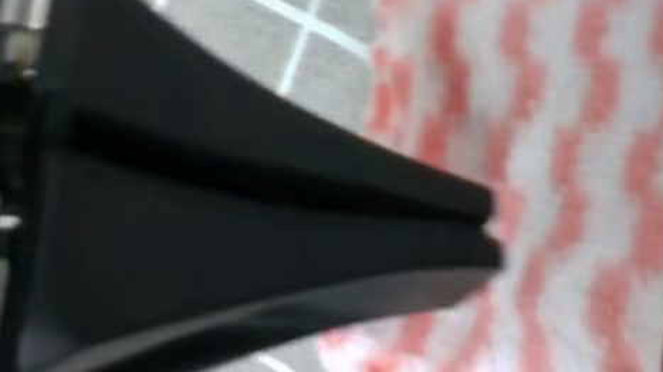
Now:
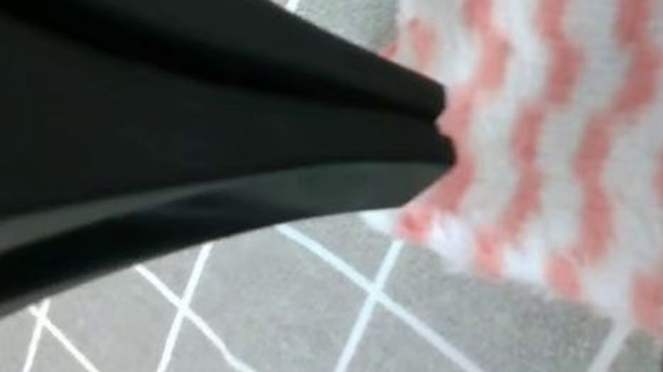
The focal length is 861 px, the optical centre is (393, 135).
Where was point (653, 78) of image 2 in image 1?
[588, 220]
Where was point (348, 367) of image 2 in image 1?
out of view
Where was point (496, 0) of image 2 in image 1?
[448, 144]
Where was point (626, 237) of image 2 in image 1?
[569, 368]
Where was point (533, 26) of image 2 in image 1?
[481, 168]
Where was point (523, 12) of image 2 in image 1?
[472, 155]
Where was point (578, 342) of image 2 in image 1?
out of view
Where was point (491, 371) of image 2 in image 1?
out of view
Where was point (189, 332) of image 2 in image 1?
out of view
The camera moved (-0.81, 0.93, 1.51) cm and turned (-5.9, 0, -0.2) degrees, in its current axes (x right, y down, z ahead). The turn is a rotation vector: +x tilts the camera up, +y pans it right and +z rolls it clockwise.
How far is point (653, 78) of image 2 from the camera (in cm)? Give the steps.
Same point in image 1: (588, 220)
Lens distortion: small
With the camera's turn undone = (588, 220) rotated by (5.9, 0, 0.2) degrees = (587, 132)
Disparity in x = 587 - 653 = -66 px
Pixels from centre = 587 - 393 = 194 px
Depth = (focal length * move right - pixels from centre * move ahead) / disparity = (861 * (-0.81) - 194 * 1.51) / (-66) = (-697.41 - 292.94) / (-66) = -990.35 / (-66) = 15.0 cm
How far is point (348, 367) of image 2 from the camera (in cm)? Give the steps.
Same point in image 1: out of view, so can't triangulate
Estimated depth ~ 19.6 cm
